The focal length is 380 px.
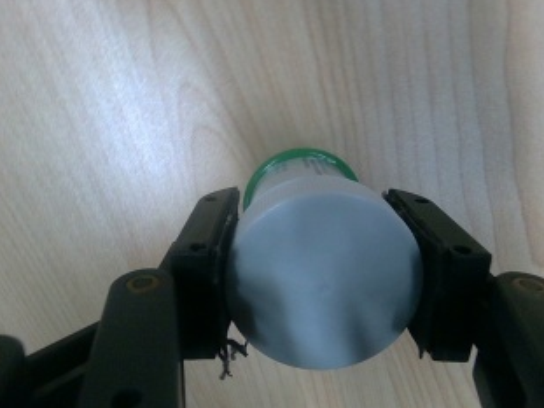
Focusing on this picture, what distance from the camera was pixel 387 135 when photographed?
14.2 centimetres

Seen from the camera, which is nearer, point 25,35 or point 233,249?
point 233,249

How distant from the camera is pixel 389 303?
0.254 feet

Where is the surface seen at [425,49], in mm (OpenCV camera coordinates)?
(54, -54, 132)

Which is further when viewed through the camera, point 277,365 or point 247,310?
point 277,365

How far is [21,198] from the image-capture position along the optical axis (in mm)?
141

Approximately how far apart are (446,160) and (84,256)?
0.147 meters

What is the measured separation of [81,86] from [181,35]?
3.8 centimetres

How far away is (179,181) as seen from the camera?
0.468 ft

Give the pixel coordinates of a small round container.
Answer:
[322, 282]

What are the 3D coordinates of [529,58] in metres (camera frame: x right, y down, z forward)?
(0.093, -0.052, 0.135)

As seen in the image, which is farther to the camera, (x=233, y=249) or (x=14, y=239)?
(x=14, y=239)

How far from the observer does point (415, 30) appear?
0.130 meters

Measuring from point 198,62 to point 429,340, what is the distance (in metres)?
0.109

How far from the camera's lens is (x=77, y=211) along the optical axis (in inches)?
5.68

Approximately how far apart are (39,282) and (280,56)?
129mm

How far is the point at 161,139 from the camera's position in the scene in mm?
137

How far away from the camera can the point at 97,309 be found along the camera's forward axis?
159mm
